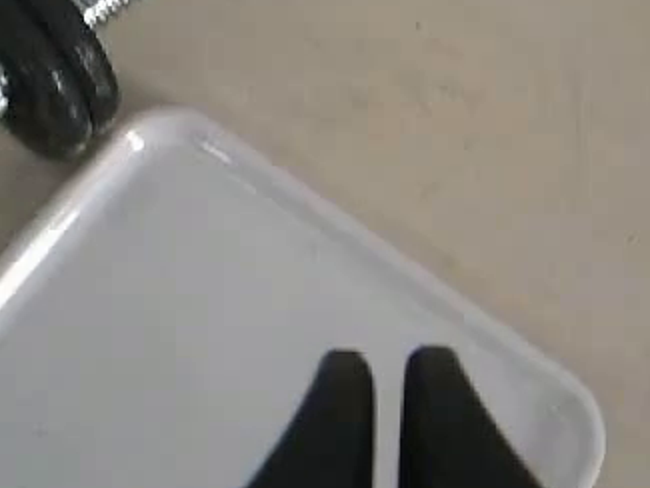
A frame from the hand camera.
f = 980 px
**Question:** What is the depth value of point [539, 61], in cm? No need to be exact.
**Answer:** About 48 centimeters.

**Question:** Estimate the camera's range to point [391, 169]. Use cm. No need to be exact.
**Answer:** About 47 centimeters.

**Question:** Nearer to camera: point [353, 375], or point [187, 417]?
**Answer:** Point [353, 375].

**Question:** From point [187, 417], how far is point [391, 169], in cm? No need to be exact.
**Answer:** About 14 centimeters.

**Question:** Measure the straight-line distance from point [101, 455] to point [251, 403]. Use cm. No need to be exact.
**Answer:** About 6 centimeters.

